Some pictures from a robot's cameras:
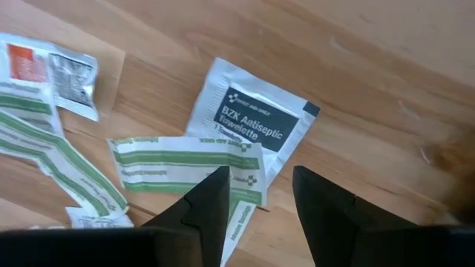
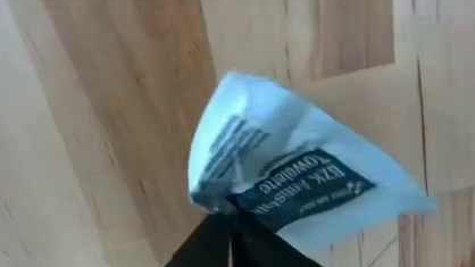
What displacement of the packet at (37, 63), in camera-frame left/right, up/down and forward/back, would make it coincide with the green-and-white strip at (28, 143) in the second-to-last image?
Left by 2.3 cm, down by 3.9 cm and forward by 2.1 cm.
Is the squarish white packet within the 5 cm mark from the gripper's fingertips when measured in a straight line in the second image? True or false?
True.
